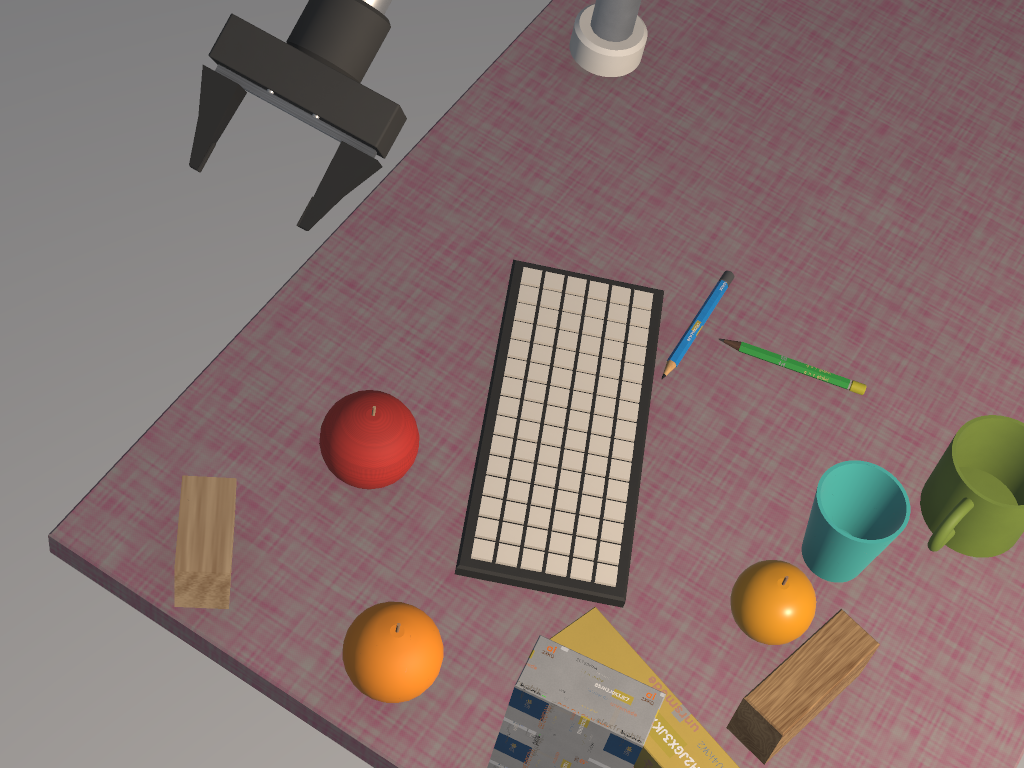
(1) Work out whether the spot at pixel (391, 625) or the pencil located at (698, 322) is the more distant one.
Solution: the pencil located at (698, 322)
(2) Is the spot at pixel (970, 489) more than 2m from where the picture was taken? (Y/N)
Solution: N
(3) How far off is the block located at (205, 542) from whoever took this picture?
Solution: 1.35m
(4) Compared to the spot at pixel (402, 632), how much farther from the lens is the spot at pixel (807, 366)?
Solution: 0.25m
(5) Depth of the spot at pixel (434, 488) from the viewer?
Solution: 1.47m
